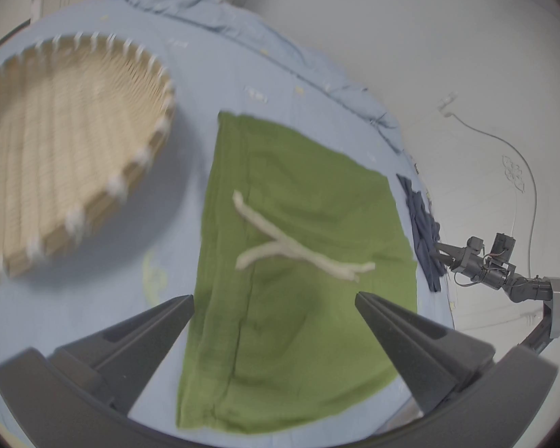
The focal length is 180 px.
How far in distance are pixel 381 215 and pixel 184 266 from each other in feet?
1.287

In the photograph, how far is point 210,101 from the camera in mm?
216

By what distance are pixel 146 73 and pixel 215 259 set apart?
202mm

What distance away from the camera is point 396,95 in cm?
118.1

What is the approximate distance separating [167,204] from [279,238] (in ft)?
0.376

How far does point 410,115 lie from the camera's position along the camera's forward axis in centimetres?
106.4

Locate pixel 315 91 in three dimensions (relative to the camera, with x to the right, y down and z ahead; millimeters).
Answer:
(119, -422, 468)

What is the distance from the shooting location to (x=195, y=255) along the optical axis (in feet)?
0.495

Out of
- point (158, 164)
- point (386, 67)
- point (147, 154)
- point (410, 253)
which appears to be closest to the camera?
point (147, 154)

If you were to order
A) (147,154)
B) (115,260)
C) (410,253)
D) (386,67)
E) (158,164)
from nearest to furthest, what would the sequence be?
(147,154), (115,260), (158,164), (410,253), (386,67)

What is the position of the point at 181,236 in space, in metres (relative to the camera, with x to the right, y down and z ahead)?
(-0.090, 0.013, 0.148)

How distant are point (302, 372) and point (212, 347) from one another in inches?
3.60

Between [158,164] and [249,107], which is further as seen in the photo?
[249,107]

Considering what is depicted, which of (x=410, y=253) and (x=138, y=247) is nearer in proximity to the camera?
(x=138, y=247)

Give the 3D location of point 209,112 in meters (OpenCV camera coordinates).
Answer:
(-0.100, -0.158, 0.210)

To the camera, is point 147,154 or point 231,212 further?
point 231,212

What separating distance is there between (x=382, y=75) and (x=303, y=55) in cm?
129.2

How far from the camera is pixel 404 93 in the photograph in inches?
43.58

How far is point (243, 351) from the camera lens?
11.8 cm

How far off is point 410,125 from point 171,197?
157.1cm

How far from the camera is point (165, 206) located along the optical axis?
0.481ft

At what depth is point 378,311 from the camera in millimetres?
76

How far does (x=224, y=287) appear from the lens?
0.128 metres
